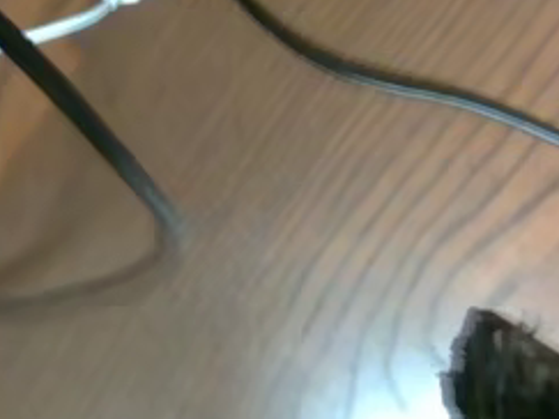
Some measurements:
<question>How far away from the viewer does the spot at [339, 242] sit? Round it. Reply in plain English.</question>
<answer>Seen from the camera, the spot at [339, 242] lies at a depth of 29 cm.</answer>
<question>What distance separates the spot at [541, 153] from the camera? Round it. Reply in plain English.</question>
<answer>The camera's distance to the spot at [541, 153] comes out to 29 cm.</answer>
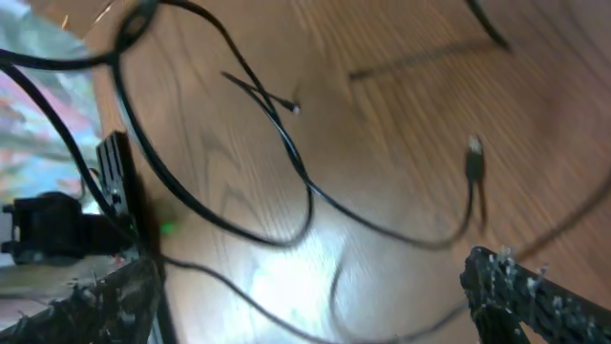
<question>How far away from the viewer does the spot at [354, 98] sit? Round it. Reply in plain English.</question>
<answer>Seen from the camera, the spot at [354, 98] lies at a depth of 39 cm.</answer>
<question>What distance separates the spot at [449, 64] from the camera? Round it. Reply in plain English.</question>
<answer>The camera's distance to the spot at [449, 64] comes out to 35 cm.</answer>
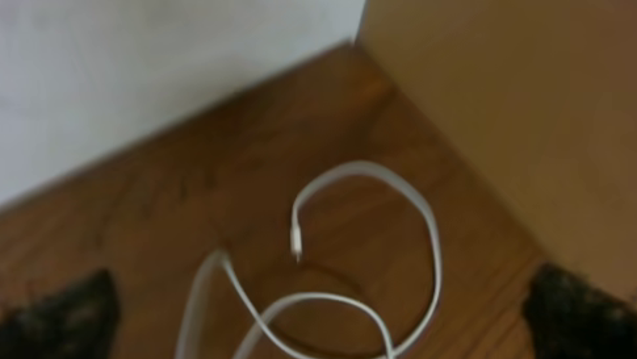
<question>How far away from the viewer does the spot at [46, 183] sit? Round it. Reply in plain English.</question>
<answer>Seen from the camera, the spot at [46, 183] lies at a depth of 30 cm.</answer>
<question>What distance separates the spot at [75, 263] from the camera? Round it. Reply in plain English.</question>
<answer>The camera's distance to the spot at [75, 263] comes out to 29 cm.</answer>
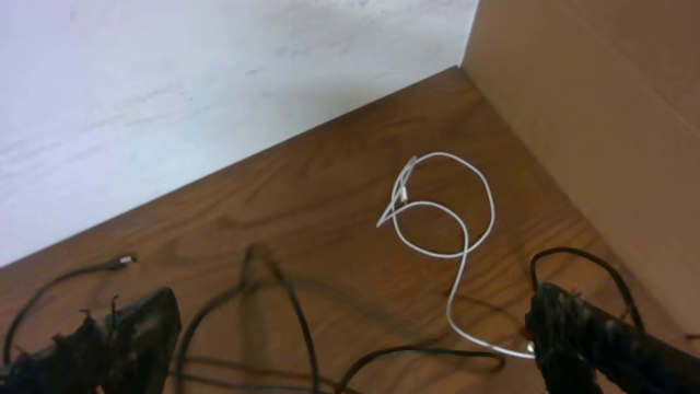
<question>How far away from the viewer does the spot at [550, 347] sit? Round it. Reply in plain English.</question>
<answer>Seen from the camera, the spot at [550, 347] lies at a depth of 9 cm.</answer>
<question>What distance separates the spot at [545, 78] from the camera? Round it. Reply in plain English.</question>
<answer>The camera's distance to the spot at [545, 78] comes out to 38 cm.</answer>
